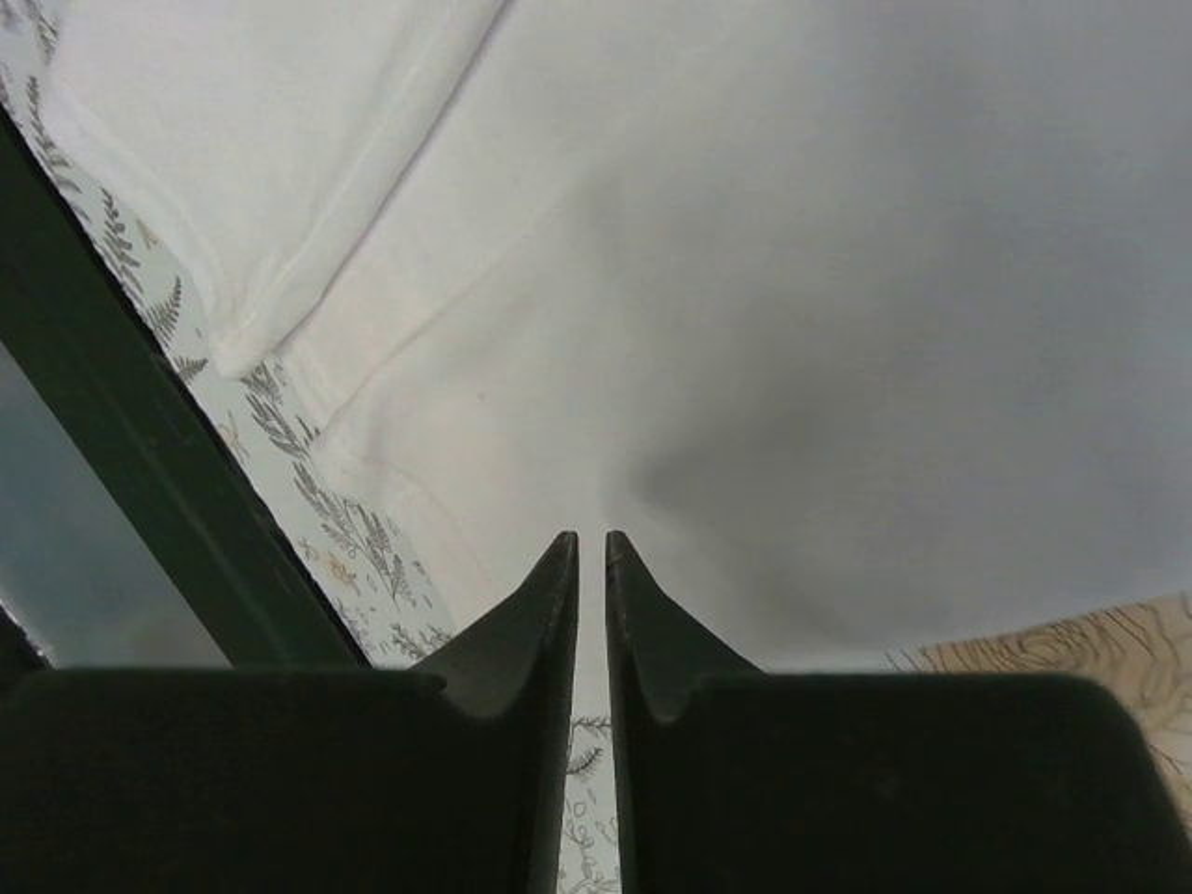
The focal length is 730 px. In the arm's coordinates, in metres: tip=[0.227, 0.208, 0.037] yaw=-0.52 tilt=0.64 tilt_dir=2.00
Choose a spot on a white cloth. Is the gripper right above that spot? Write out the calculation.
White cloth: at (822, 311)
Spot straight below the gripper: (645, 494)
Offset right in the image ≈ 0.033 m
Offset up in the image ≈ 0.050 m
Image right, in the arm's axes = (cos(yaw), sin(yaw)) = (cos(-0.52), sin(-0.52)) = (0.868, -0.497)
Image up, in the arm's axes = (-sin(yaw), cos(yaw)) = (0.497, 0.868)
Move = offset right · image right + offset up · image up = 0.033 · (0.868, -0.497) + 0.050 · (0.497, 0.868) = (0.053, 0.027) m
Goal = tip + move = (0.227, 0.208) + (0.053, 0.027) = (0.280, 0.235) m
Length of the move = √(0.053² + 0.027²) = 0.059 m
Lined up (within 0.02 m)? 0.059 ≥ 0.02, so no
